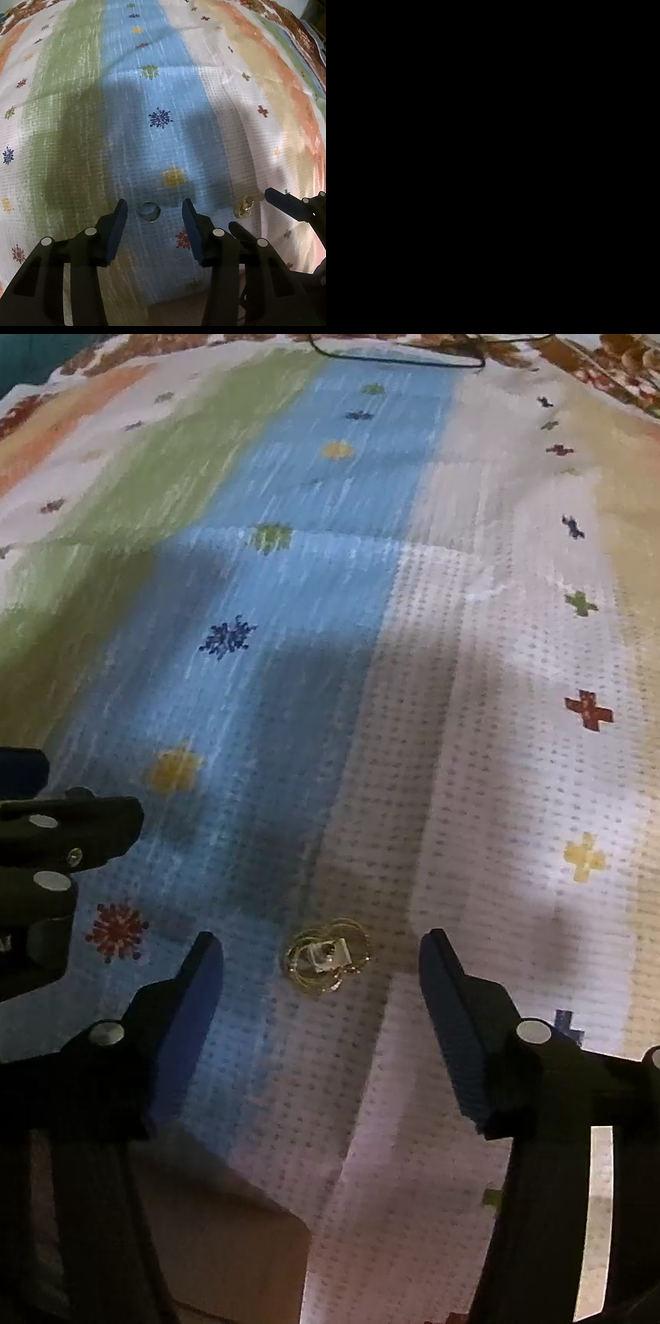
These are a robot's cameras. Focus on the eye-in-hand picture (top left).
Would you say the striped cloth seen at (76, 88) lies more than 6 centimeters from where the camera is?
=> Yes
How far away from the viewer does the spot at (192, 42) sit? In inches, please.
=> 6.8 inches
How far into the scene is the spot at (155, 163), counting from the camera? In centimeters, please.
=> 13.7 centimeters
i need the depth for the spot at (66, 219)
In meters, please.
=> 0.112 meters
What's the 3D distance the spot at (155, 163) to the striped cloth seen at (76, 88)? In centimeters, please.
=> 12.4 centimeters
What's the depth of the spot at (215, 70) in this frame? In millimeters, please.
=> 165 millimeters
